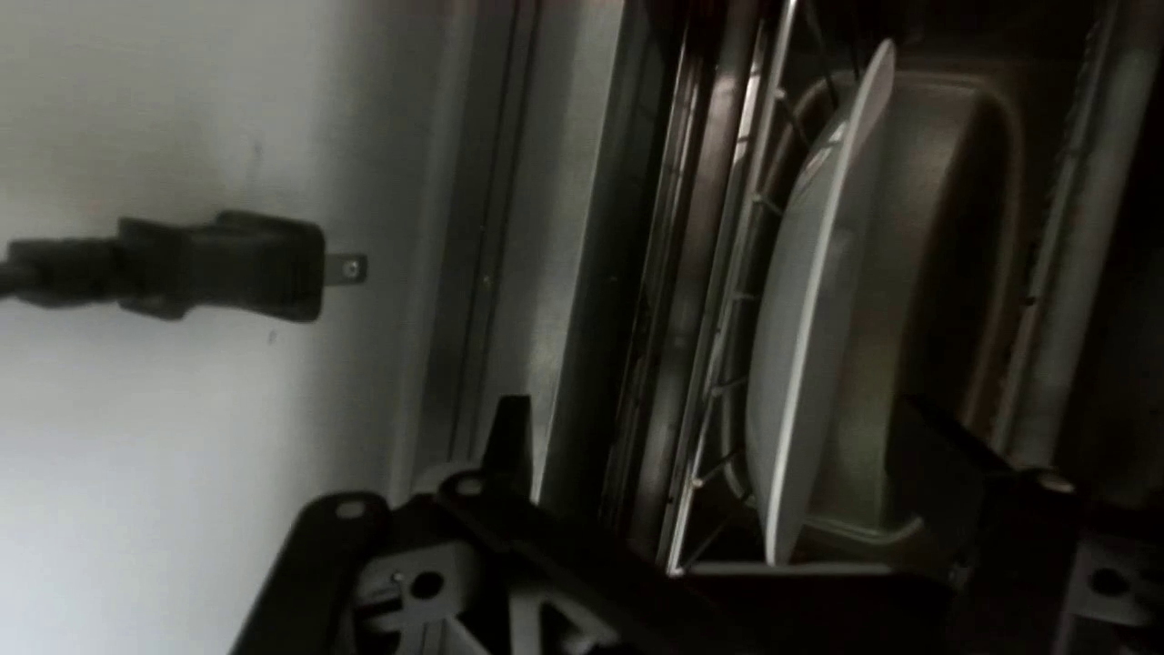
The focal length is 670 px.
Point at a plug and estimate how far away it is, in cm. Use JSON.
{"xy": [227, 265], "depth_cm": 10.6}
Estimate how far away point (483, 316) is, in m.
0.190
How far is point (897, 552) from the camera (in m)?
0.313
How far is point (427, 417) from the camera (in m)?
0.191
